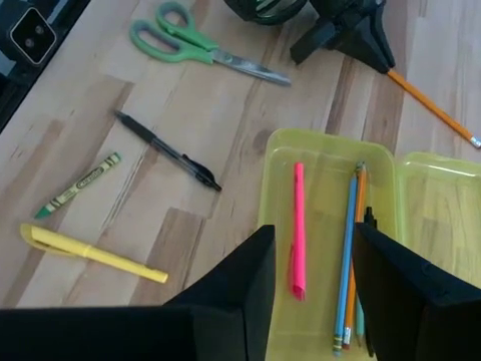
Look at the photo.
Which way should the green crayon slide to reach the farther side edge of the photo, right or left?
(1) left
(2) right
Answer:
2
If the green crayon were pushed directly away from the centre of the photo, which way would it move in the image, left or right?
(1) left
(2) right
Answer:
1
